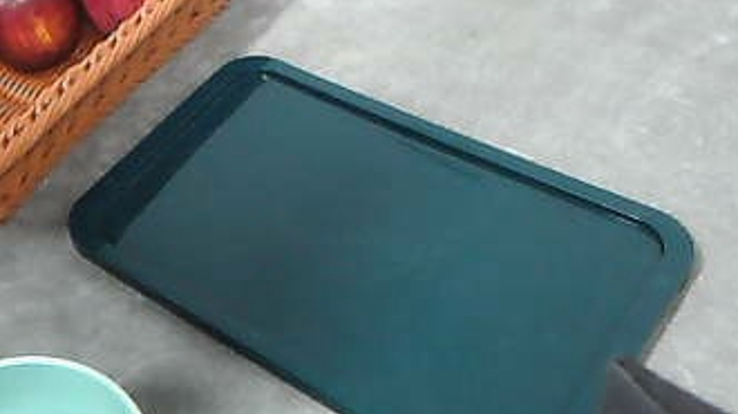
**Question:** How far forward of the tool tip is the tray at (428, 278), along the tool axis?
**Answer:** Still 30.3cm.

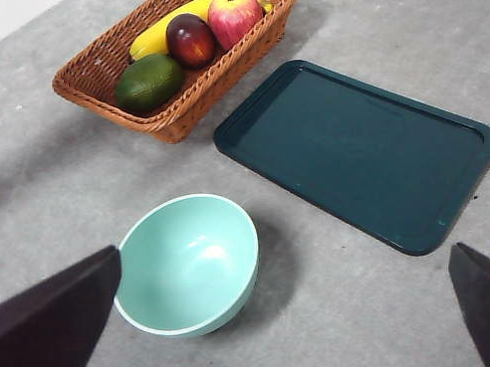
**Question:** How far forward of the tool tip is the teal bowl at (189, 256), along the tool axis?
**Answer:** Still 24.3cm.

